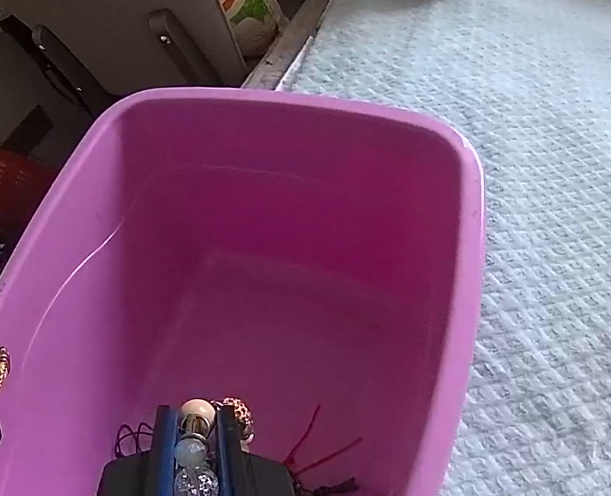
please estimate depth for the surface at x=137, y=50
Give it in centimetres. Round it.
Looks like 66 centimetres.
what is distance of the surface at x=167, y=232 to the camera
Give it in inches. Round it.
It's roughly 15 inches from the lens.
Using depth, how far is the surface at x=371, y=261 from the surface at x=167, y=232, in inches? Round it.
They're about 7 inches apart.
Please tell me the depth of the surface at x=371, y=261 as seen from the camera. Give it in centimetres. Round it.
38 centimetres or so.
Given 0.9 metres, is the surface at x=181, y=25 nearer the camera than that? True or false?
true
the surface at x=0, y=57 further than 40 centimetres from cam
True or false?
true
